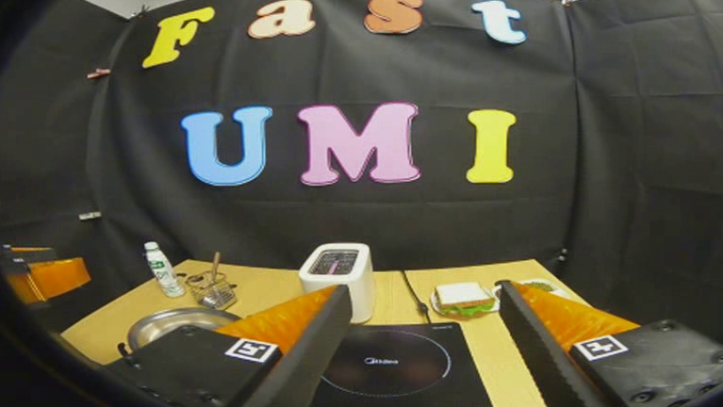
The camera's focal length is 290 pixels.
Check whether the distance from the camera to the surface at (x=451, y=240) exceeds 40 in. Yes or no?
no
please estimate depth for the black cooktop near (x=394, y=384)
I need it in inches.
12.1 in
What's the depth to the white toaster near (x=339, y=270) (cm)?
53.9 cm
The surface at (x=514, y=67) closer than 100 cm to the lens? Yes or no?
yes
